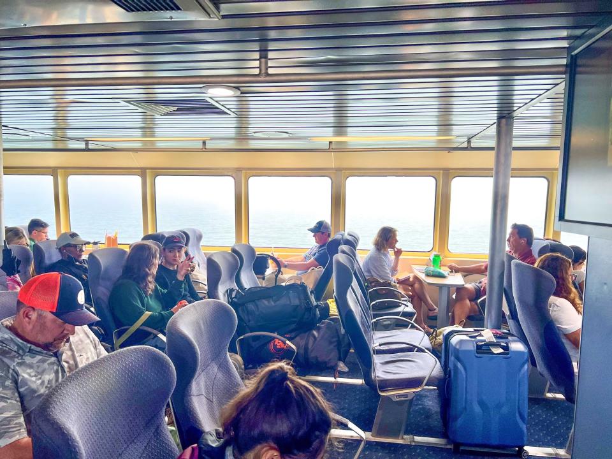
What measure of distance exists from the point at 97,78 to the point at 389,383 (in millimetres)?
2665

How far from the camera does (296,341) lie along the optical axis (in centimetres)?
348

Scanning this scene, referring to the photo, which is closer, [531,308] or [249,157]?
[531,308]

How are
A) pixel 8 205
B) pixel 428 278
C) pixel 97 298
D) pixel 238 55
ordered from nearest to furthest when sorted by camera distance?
1. pixel 238 55
2. pixel 97 298
3. pixel 428 278
4. pixel 8 205

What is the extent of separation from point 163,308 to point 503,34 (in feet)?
10.00

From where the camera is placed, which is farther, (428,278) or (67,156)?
(67,156)

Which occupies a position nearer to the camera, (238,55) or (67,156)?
(238,55)

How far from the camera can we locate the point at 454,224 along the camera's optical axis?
645 centimetres

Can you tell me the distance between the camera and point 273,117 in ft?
13.0

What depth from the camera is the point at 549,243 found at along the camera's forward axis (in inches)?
173

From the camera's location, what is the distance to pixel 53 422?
96 centimetres

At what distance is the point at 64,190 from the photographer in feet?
23.7

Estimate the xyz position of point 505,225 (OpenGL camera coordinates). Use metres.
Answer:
(1.69, 0.04, -3.38)

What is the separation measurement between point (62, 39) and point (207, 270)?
6.87 feet

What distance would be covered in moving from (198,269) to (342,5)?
16.2 ft

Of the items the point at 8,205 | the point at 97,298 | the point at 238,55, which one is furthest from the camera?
the point at 8,205

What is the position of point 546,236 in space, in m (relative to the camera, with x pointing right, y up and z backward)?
(3.85, -0.11, -6.40)

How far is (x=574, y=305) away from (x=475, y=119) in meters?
1.91

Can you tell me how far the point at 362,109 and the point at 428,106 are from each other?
546 mm

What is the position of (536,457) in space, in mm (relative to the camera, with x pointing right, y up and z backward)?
(1497, -1481, -2598)

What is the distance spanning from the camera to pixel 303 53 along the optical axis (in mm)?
2189

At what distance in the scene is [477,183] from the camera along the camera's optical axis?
634 centimetres

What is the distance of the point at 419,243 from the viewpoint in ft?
21.5
